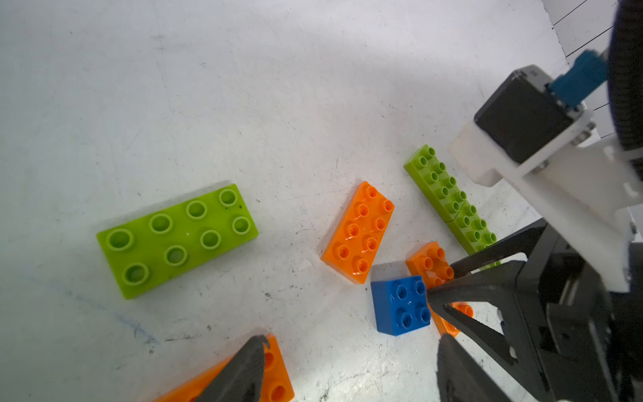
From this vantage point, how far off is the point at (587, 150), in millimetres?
96mm.
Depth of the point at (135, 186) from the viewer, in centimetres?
13.5cm.
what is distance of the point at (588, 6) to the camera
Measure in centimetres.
48.6cm.
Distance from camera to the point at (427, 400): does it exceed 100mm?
Yes.
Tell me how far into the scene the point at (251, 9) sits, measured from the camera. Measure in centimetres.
19.4cm.
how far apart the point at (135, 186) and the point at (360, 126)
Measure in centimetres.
15.8cm.
